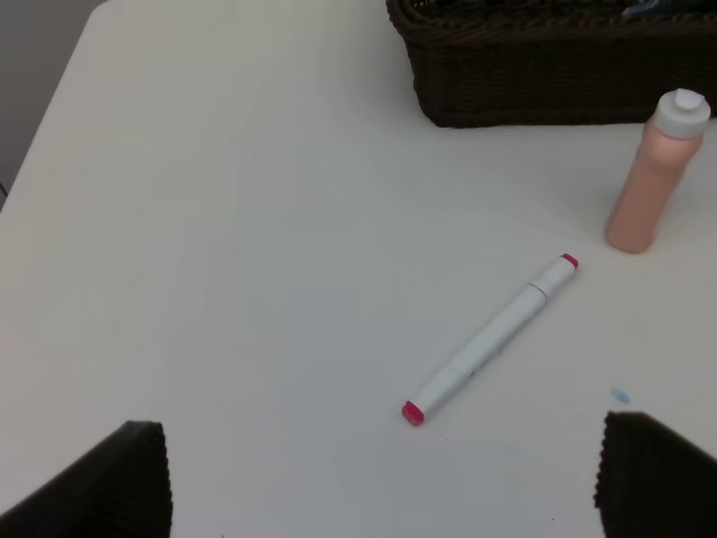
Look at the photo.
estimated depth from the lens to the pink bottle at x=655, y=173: 373 millimetres.
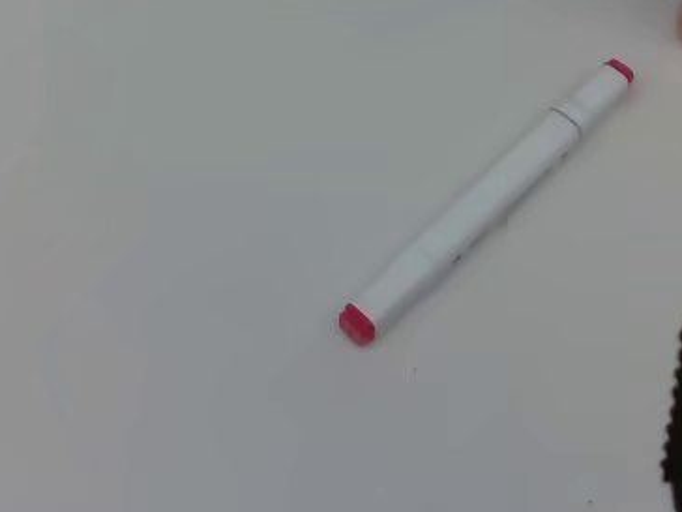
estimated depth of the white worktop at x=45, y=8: 462 millimetres.
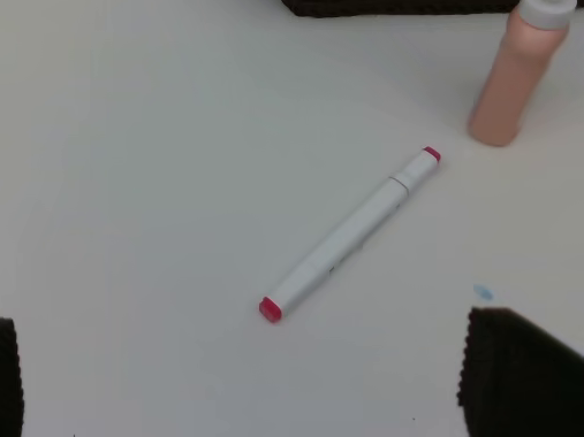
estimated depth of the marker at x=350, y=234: 384 millimetres.
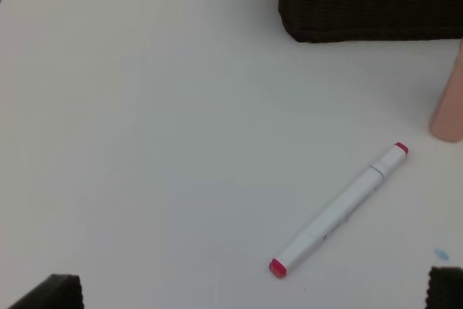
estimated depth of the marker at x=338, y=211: 419 millimetres.
